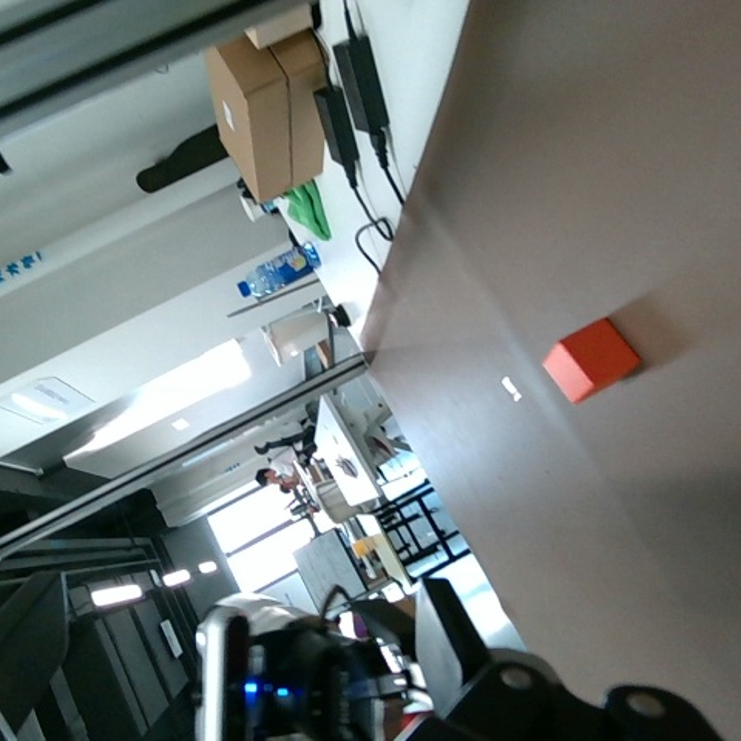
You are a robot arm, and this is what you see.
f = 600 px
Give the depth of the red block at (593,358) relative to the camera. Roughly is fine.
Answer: 50 centimeters.
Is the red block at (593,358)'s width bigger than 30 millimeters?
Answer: Yep.
